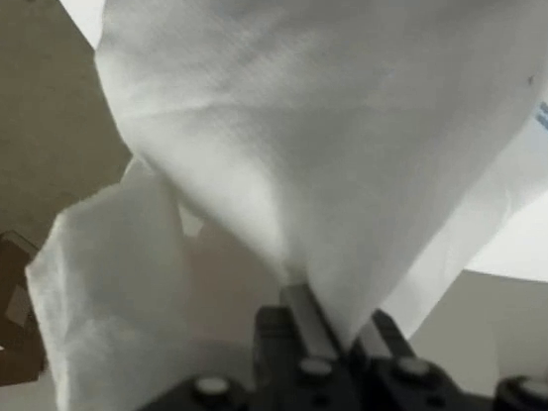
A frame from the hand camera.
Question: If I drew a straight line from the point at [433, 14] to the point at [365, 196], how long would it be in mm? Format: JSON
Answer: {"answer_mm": 54}

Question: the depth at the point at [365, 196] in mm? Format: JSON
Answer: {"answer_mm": 180}

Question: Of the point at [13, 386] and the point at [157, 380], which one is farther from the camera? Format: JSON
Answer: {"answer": "point at [13, 386]"}

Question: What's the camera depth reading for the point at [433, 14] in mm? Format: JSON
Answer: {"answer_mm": 198}

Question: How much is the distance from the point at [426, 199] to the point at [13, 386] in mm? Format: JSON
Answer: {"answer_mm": 2575}

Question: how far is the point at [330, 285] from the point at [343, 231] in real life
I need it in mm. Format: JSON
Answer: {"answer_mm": 14}

